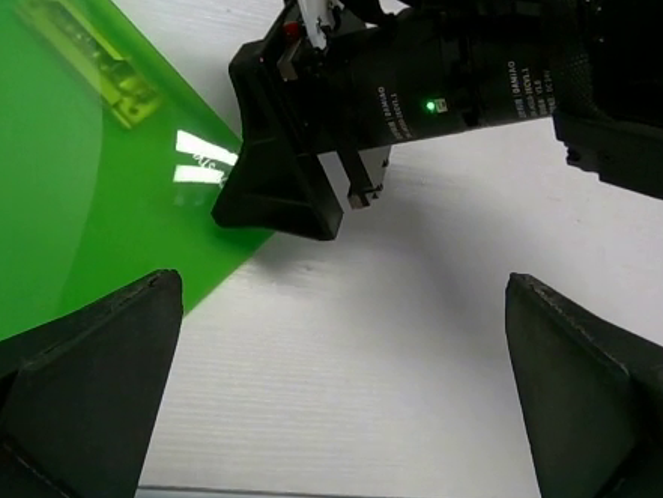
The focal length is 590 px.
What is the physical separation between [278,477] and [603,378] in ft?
0.973

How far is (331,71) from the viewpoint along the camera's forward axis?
254 mm

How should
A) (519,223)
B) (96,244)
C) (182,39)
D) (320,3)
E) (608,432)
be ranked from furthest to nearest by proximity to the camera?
(519,223) → (182,39) → (96,244) → (320,3) → (608,432)

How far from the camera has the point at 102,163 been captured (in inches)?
13.79

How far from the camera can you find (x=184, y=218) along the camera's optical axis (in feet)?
1.170

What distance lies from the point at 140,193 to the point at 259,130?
0.382 ft

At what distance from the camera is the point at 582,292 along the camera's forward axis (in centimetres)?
41.5

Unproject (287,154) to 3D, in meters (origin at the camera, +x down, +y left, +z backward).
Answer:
(-0.043, 0.020, -0.268)

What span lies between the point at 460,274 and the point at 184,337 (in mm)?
182

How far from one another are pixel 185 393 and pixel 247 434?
4.3cm

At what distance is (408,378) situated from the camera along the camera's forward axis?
0.377 metres

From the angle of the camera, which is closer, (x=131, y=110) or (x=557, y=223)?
(x=131, y=110)

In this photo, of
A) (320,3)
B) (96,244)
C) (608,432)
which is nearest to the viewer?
(608,432)

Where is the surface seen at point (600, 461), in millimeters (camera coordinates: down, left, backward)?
(32, -41, -88)

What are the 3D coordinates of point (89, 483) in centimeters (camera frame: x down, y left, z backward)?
(4.0, 4.2, -10.6)

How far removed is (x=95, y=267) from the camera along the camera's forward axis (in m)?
0.342

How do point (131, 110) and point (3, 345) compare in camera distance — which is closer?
point (3, 345)

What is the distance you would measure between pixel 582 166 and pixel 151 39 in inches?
10.81

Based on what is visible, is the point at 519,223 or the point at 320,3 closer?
the point at 320,3

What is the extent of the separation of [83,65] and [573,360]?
344mm

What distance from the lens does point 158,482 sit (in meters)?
0.336

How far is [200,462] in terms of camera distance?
0.342 metres

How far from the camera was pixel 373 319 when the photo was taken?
0.377m
